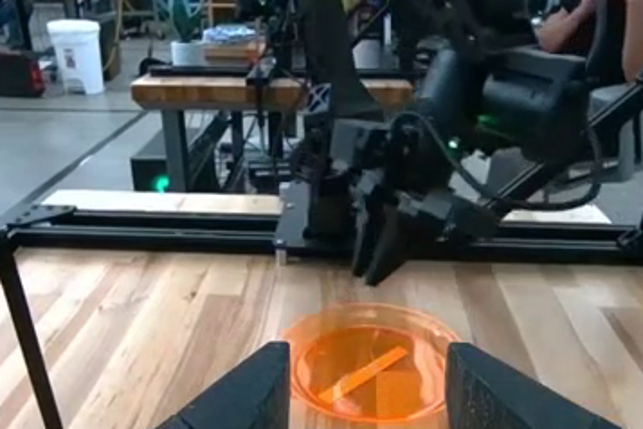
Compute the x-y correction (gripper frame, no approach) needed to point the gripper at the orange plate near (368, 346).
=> right by 27 millimetres, down by 178 millimetres
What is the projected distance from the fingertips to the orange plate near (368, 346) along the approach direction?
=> about 352 millimetres
